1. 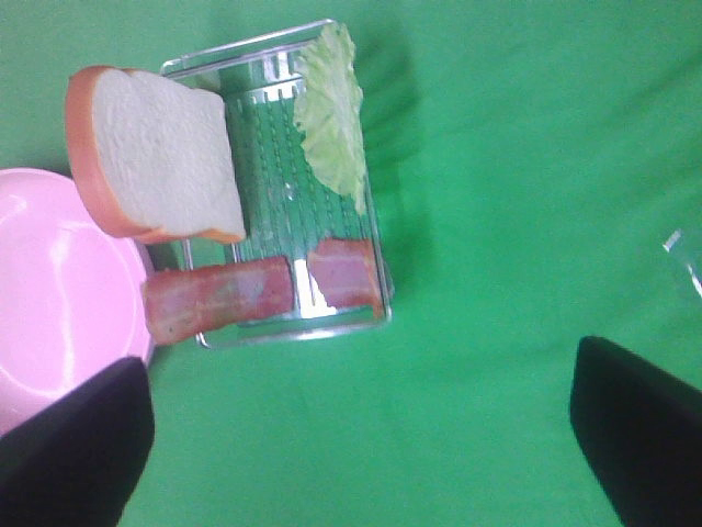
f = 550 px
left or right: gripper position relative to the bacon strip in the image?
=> Right
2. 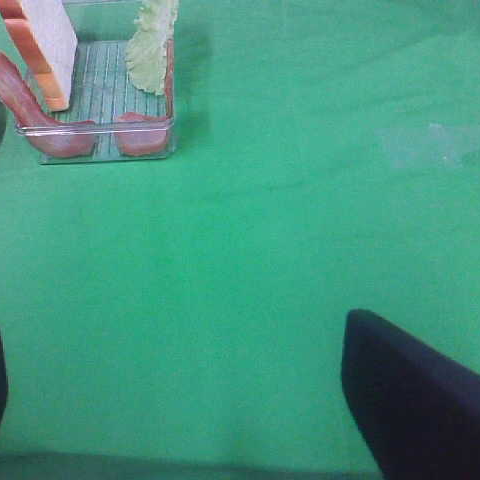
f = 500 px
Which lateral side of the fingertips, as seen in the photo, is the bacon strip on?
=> Left
